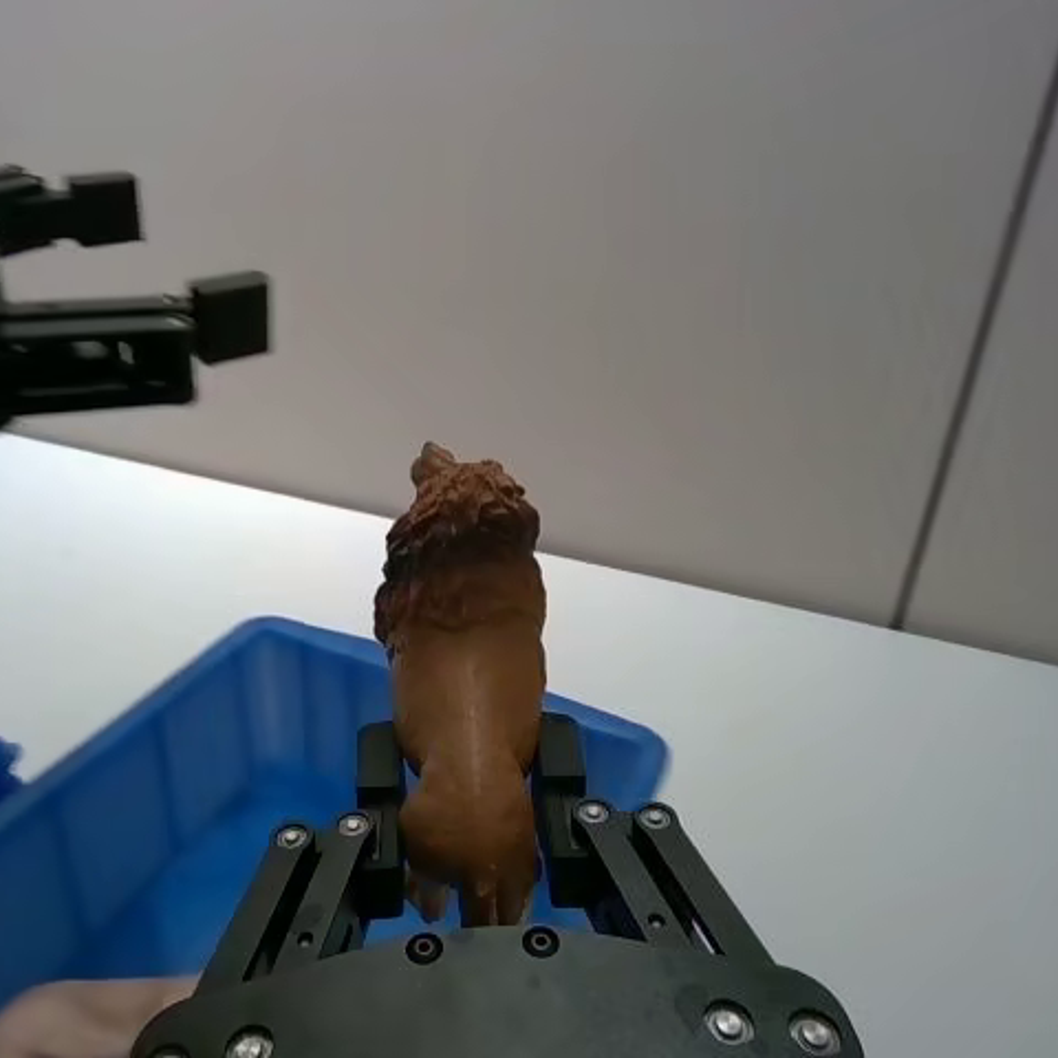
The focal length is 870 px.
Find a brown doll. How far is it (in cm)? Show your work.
Pixel: (466, 640)
Endpoints: (393, 684), (545, 684)
Apparent span = 545 - 393 = 152 px
Actual span ~ 2.9 cm
Depth = focal length * actual span / apparent span = 870 * 2.9 / 152 = 16.6 cm
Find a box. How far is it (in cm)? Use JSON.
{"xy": [162, 730], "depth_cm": 31.5}
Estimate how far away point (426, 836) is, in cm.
14.9
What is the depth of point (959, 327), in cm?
43.6
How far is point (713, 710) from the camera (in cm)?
43.3
